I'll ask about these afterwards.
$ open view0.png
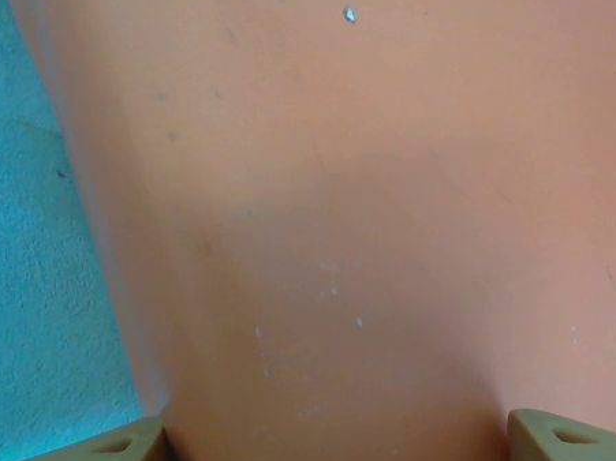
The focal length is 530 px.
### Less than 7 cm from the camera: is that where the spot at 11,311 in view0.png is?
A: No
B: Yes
A

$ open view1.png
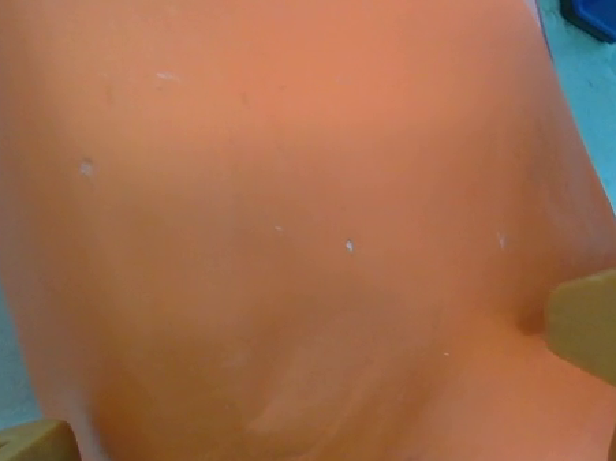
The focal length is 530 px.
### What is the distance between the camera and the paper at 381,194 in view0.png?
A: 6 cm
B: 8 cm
B

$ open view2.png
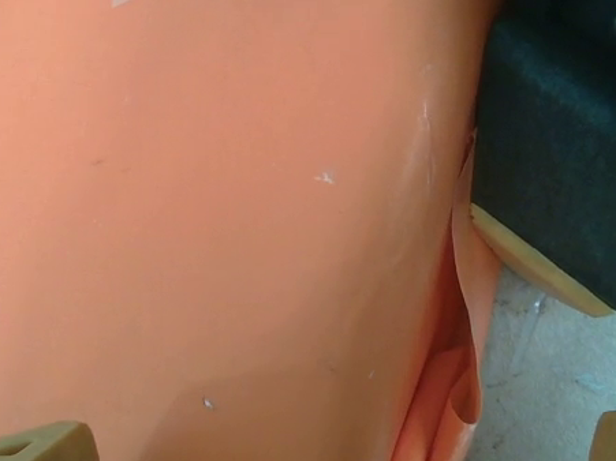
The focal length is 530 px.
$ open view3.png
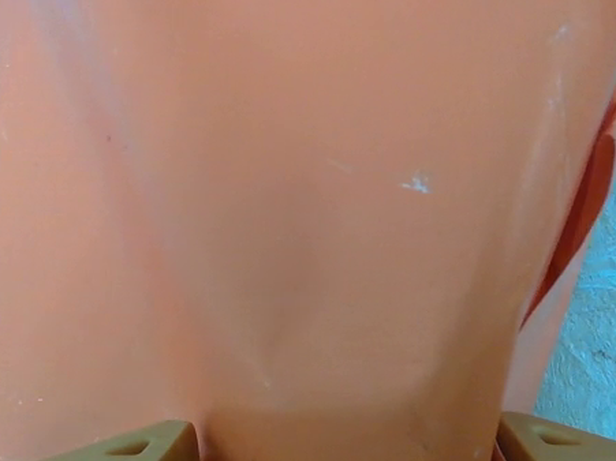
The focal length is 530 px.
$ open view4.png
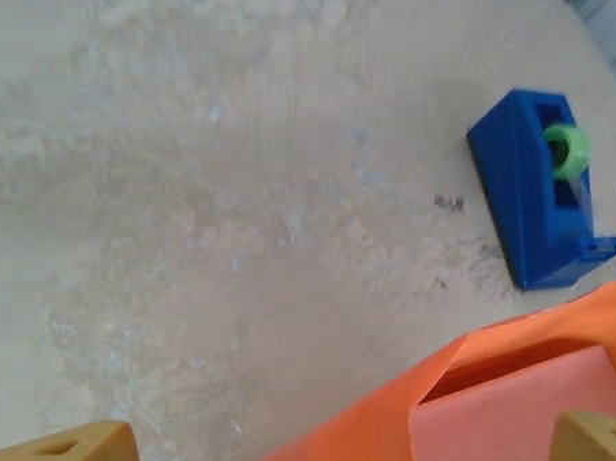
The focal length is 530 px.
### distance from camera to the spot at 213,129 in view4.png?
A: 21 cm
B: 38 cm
B

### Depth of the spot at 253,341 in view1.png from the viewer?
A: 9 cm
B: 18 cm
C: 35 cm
A

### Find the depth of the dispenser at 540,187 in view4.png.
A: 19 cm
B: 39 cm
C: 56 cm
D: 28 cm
B

